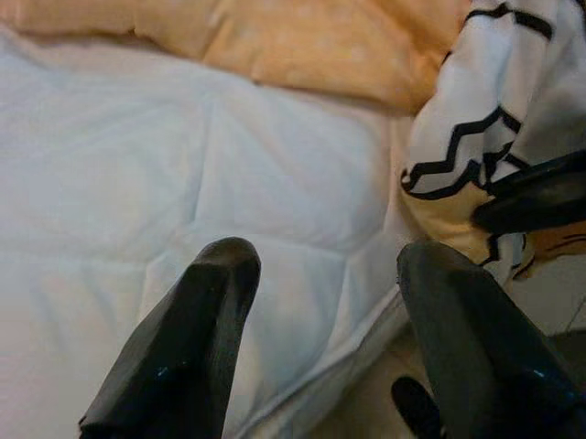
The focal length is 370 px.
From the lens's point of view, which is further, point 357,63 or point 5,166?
point 357,63

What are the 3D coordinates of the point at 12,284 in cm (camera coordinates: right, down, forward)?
(-12.6, 2.9, 16.4)

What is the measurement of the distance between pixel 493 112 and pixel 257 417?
0.202 metres

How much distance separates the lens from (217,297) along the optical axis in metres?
0.071

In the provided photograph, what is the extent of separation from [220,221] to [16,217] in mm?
96

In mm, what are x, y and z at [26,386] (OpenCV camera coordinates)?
(-111, 68, 152)

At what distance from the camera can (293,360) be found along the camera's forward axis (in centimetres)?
20.5

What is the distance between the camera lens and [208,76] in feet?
0.774

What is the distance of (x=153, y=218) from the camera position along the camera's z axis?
19.0 cm

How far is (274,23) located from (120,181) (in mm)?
149

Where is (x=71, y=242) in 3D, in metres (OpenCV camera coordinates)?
(-0.107, 0.011, 0.177)

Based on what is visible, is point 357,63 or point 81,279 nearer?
point 81,279

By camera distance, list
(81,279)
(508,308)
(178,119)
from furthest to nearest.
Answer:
(178,119), (81,279), (508,308)

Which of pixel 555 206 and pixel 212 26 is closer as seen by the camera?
pixel 555 206

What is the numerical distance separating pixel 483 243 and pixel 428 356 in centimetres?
15.1

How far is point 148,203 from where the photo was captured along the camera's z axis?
0.192 m

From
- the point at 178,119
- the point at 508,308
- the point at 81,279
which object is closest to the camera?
the point at 508,308

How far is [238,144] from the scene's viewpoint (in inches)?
8.52

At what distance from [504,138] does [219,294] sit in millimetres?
188

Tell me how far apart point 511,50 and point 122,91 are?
0.720ft

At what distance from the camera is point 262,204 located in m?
0.207

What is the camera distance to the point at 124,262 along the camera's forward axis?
0.587 ft

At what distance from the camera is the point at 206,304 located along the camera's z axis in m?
0.069
